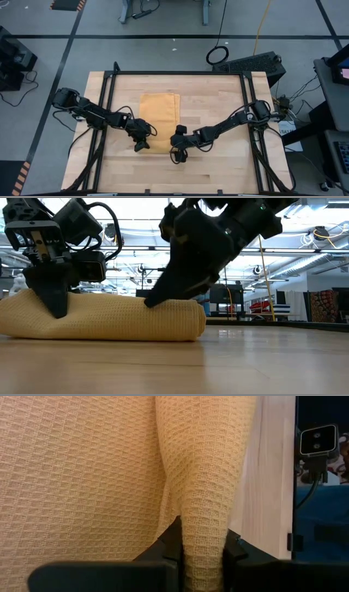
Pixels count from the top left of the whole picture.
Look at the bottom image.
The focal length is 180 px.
Tell me the up/down offset of the cloth at 204,494 relative to the end effector's line of sight in the wrist image. Report lengths in cm.
3.0 cm up
How far must I translate sideways so my jaws align with the cloth at 204,494 (cm)?
0.2 cm to the right
Find the depth of the cloth at 204,494. Report lengths in cm.
7.5 cm
